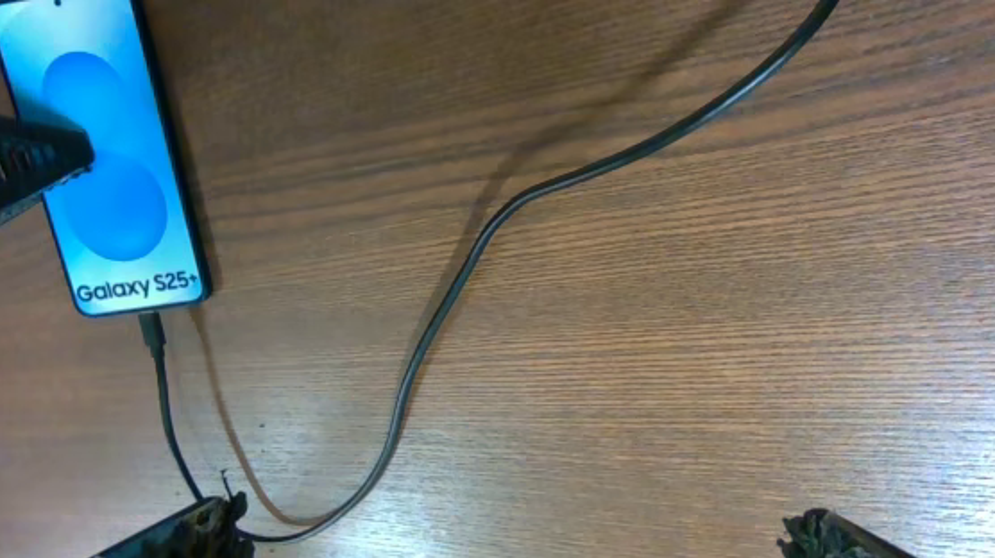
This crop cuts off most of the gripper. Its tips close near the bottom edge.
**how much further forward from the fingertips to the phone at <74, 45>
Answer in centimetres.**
It's 24.1 centimetres.

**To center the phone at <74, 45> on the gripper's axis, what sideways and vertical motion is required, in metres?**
Move 0.222 metres to the left and 0.077 metres up.

